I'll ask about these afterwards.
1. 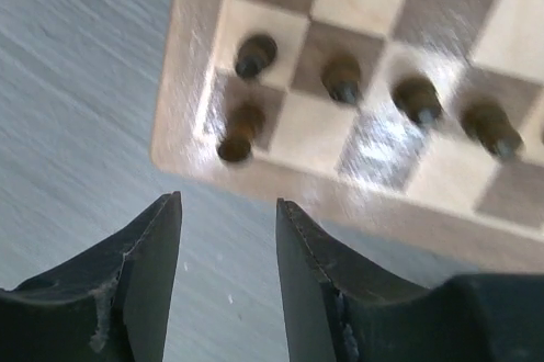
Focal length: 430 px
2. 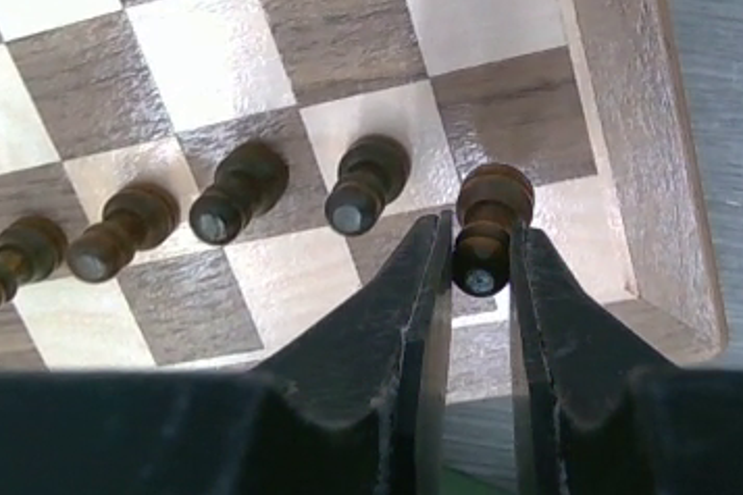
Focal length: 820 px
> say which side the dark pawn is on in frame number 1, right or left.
right
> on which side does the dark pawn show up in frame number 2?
left
